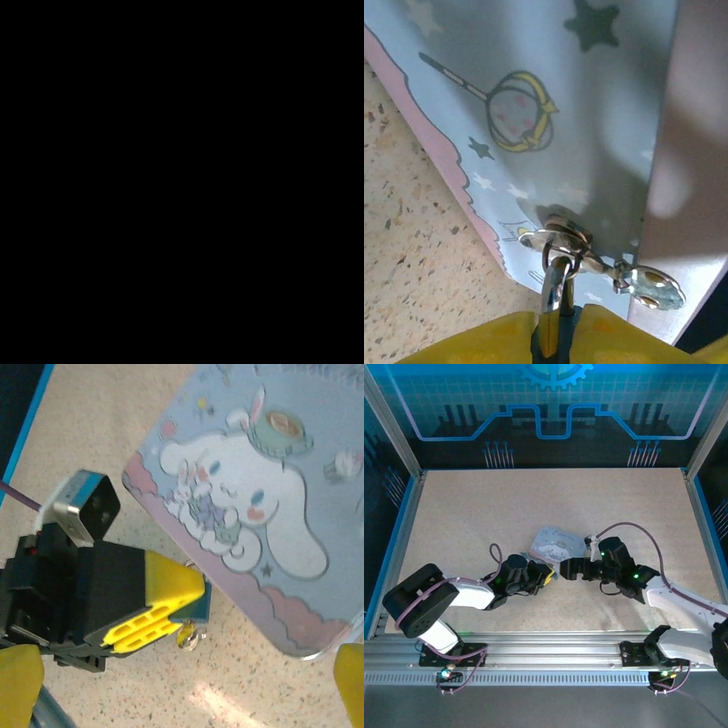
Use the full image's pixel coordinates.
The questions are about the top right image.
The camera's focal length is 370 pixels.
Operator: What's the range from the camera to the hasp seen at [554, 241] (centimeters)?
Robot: 10.3 centimeters
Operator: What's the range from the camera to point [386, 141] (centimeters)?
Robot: 9.1 centimeters
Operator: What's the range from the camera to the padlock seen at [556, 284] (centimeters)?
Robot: 8.9 centimeters
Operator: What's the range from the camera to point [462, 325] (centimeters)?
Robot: 16.0 centimeters
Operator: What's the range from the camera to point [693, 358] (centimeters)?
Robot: 6.6 centimeters
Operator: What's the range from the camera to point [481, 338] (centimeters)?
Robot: 7.3 centimeters
